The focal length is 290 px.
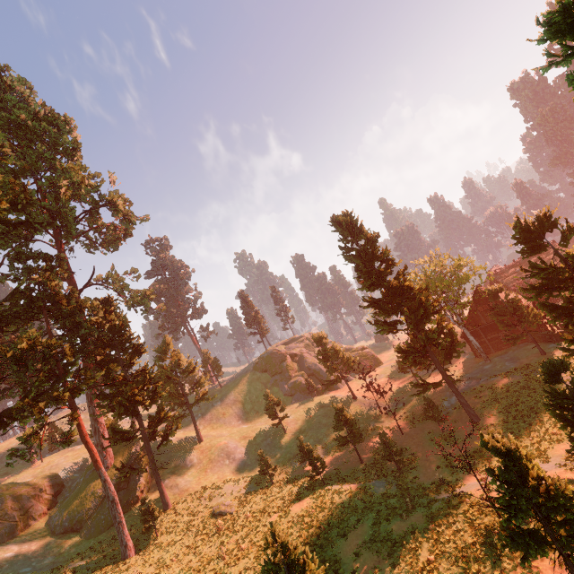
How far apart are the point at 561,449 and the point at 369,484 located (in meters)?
13.6

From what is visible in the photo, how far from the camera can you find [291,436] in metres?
38.7

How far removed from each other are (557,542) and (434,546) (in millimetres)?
7666

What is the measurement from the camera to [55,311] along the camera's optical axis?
31.1 meters

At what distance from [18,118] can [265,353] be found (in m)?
51.4

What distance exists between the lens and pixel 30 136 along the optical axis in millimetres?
36344

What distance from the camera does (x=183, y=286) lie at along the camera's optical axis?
7506cm

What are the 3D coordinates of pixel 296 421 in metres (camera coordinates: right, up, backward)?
(1.39, -19.72, -42.22)

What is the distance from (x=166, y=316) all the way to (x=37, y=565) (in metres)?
47.4

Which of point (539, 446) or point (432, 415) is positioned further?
point (432, 415)

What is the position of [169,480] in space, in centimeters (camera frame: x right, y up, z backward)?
(-1422, -2330, -3459)

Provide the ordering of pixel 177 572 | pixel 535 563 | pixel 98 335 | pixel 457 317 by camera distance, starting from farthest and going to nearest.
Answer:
pixel 457 317 > pixel 98 335 > pixel 177 572 > pixel 535 563

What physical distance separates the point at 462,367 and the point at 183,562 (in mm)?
37427

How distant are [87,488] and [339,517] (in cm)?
2822

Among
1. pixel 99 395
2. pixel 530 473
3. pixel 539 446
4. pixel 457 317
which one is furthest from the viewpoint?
pixel 457 317

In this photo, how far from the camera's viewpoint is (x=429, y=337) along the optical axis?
83.5 ft

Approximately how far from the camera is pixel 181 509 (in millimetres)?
29078

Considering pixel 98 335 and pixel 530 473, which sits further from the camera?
pixel 98 335

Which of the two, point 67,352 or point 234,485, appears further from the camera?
point 234,485

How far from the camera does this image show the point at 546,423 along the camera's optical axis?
22094mm

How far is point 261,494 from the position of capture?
28.2m

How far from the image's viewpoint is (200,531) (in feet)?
78.9

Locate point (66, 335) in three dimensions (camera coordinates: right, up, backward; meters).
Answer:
(-22.70, -5.04, -29.59)
